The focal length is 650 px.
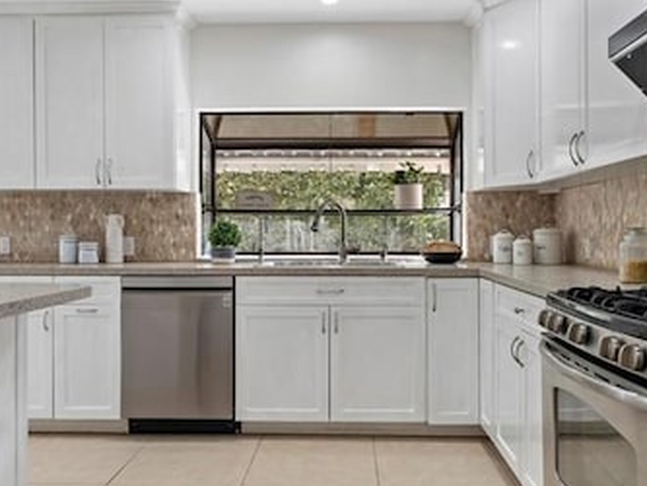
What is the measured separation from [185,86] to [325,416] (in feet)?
7.20

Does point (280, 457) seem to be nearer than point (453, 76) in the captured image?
Yes

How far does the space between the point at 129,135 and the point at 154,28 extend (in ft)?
2.14

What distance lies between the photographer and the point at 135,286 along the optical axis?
3.60 m

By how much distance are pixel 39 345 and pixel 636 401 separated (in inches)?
126

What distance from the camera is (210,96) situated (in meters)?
4.21

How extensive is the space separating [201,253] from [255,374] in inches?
44.1

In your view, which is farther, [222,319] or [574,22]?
[222,319]

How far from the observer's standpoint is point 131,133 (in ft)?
12.7

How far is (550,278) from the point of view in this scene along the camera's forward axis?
2759mm

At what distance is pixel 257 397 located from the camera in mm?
3573

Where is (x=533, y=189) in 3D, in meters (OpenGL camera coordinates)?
(1.31, 0.34, -4.05)

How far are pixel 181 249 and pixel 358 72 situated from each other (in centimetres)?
162

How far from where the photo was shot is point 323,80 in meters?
4.18

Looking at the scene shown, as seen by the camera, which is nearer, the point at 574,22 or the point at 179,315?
the point at 574,22

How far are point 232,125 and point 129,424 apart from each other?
203cm

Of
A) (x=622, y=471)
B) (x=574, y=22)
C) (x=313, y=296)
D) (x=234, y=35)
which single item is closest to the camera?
(x=622, y=471)

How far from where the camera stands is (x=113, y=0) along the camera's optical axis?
3.79 m

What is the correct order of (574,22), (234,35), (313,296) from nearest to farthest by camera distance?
1. (574,22)
2. (313,296)
3. (234,35)

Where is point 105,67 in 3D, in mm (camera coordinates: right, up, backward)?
(-1293, 1045, -3866)

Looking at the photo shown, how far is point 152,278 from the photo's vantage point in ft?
11.8

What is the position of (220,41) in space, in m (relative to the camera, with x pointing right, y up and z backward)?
(-0.66, 1.30, -4.19)

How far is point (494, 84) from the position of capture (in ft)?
12.1
